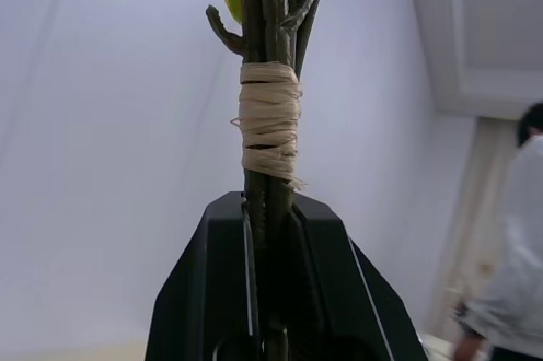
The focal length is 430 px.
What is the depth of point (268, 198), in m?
0.09
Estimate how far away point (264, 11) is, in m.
0.09
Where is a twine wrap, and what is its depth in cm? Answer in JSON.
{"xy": [269, 118], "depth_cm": 8.7}
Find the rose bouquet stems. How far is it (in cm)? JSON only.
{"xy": [267, 244], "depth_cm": 8.5}
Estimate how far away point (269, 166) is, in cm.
8.6
